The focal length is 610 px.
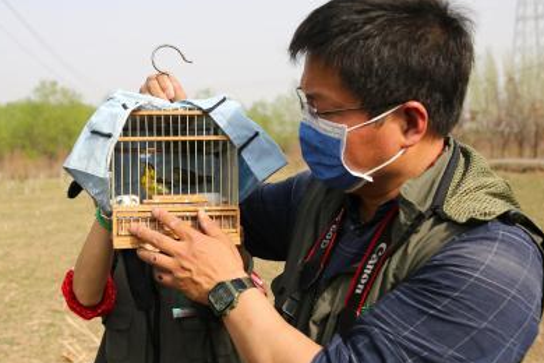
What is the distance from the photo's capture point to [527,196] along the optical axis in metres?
25.7

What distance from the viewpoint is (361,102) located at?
2044 millimetres

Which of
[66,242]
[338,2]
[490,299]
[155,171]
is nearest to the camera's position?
[490,299]

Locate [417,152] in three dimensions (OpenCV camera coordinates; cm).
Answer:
(48, -9, 212)

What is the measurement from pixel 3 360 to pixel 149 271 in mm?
6166

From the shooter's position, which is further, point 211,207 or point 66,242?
point 66,242

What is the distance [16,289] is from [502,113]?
4971 centimetres

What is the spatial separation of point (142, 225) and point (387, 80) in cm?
94

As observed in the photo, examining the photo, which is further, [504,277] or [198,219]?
[198,219]

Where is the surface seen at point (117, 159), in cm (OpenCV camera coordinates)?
(-64, -9, 250)

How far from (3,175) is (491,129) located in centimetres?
4362

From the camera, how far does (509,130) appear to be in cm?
5321

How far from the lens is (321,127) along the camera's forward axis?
2.15m

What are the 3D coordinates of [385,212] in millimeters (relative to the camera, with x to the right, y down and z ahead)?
(388, 111, 2169)

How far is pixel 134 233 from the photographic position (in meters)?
2.10

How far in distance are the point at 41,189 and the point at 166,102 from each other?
144 feet

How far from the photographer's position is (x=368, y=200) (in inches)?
89.4

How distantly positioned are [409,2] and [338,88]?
34 centimetres

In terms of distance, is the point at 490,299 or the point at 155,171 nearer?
the point at 490,299

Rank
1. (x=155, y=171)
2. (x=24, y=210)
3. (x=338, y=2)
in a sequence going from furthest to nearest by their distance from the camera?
(x=24, y=210), (x=155, y=171), (x=338, y=2)

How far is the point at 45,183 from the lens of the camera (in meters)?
48.8

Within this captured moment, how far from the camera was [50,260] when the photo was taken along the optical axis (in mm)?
14222

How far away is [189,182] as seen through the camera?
2605 mm
